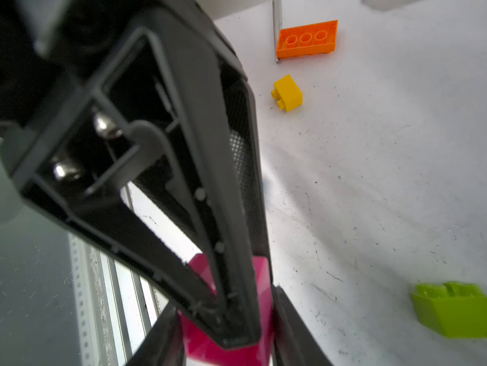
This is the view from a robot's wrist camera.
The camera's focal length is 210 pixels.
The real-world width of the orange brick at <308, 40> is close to 3.8 centimeters.
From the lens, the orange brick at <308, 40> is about 24.9 centimeters away.
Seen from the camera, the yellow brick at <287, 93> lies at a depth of 22.4 centimeters.
